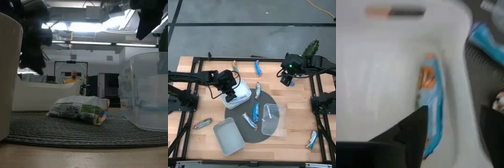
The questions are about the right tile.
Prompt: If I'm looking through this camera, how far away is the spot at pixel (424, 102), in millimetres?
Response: 180 millimetres

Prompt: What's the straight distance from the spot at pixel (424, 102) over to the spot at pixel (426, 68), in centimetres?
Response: 4.1 centimetres

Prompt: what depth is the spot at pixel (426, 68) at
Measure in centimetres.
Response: 18.5 centimetres

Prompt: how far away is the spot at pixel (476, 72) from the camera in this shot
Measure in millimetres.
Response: 236 millimetres

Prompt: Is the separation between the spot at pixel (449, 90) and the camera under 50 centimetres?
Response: Yes

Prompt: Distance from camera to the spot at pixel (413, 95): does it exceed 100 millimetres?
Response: Yes

